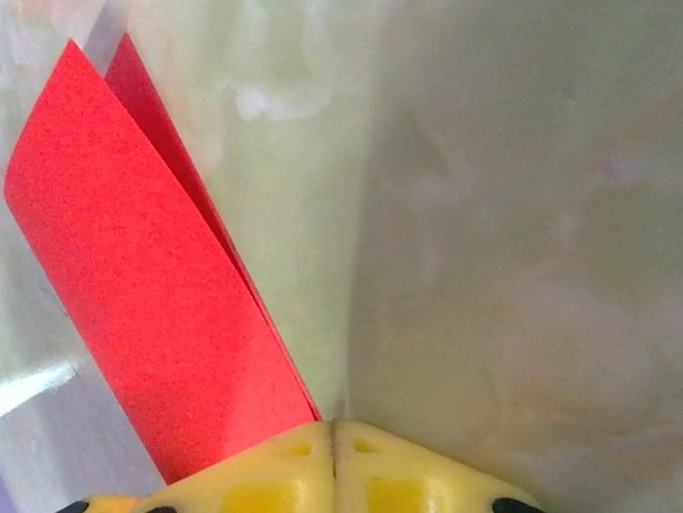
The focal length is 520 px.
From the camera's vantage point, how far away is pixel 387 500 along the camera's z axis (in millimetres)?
73

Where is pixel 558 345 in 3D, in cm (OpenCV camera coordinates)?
(2.6, 1.1, 6.2)

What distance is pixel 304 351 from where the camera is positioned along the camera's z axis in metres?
0.097

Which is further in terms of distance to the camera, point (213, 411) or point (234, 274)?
point (213, 411)

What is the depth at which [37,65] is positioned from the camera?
0.451ft

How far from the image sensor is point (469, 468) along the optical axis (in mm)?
73

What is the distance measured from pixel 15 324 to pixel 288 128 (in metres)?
0.247

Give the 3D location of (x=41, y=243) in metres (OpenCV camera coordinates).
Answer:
(-0.091, -0.004, 0.152)

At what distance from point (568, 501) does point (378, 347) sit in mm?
33

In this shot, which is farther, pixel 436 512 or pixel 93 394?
pixel 93 394

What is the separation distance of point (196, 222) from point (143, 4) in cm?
4.3

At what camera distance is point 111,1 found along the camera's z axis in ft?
0.336

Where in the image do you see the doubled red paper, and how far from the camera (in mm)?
(148, 284), 123 mm

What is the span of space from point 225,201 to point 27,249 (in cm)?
14.6

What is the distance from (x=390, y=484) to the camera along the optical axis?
7.2cm

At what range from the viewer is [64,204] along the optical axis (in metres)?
0.134

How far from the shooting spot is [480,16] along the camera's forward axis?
0.181 ft

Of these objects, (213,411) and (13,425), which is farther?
(13,425)
